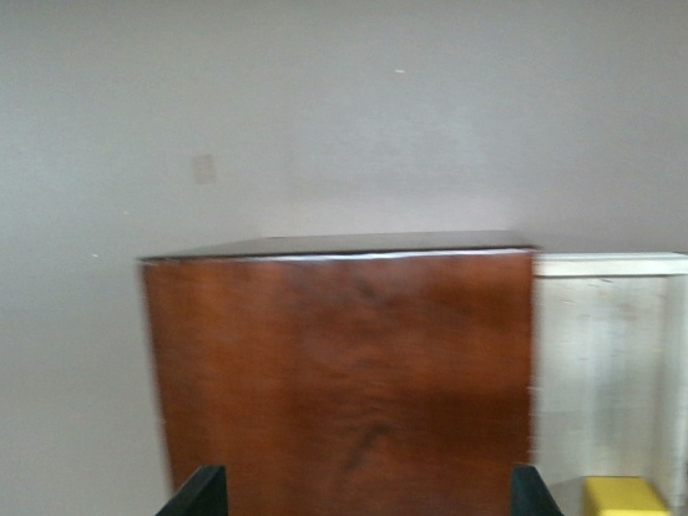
the yellow block range from camera: 13.9 inches
gripper-frame vertical shift to the yellow block: Down by 4.3 inches
the drawer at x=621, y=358 sideways distance from gripper: Right by 7.4 inches
gripper lateral delta to the yellow block: Right by 7.0 inches
end effector approach offset of the drawer: 8.7 inches
